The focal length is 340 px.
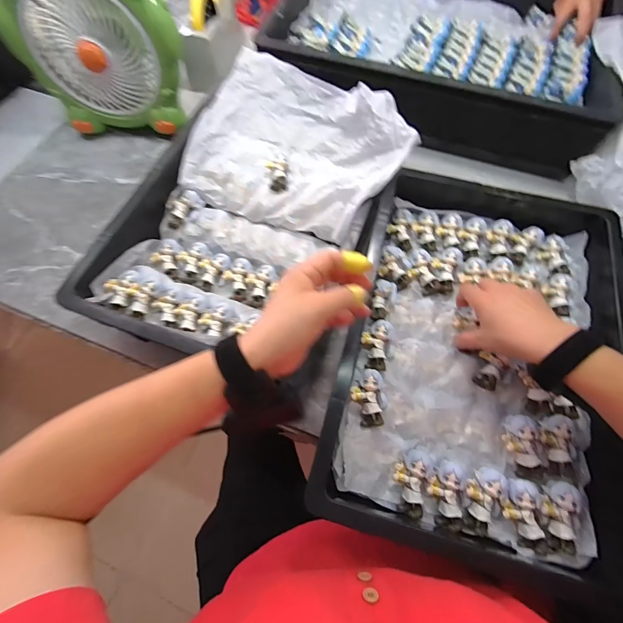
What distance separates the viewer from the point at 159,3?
0.469 m

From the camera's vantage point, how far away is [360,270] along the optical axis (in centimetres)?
30.4

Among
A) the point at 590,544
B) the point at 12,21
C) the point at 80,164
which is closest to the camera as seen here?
the point at 590,544

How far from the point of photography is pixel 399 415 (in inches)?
15.68

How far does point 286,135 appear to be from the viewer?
527 mm

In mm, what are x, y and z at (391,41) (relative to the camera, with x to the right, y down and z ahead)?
(153, -516, 636)

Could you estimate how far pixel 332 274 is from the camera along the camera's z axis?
305mm

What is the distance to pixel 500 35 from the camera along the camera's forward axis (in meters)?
0.610

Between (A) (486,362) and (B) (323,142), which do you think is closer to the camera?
(A) (486,362)

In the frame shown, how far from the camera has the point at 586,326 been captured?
1.359 feet

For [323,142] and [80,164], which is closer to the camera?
[323,142]

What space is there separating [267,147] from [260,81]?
0.352 feet

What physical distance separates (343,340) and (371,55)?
1.815 feet

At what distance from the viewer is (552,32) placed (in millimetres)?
623

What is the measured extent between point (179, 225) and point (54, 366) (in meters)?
1.622

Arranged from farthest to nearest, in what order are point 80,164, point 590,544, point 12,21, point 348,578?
1. point 80,164
2. point 12,21
3. point 590,544
4. point 348,578

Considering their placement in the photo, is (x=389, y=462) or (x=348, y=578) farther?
(x=389, y=462)

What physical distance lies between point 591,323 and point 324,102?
47.8 cm

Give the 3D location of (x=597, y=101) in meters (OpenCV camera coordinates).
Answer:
(0.450, -0.332, 0.527)

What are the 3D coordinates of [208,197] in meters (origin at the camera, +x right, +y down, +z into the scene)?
(-0.156, -0.173, 0.509)

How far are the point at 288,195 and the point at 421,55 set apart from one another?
38.1 centimetres

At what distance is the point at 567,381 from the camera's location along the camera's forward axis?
0.983 feet

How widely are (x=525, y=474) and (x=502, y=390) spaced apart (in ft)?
0.291
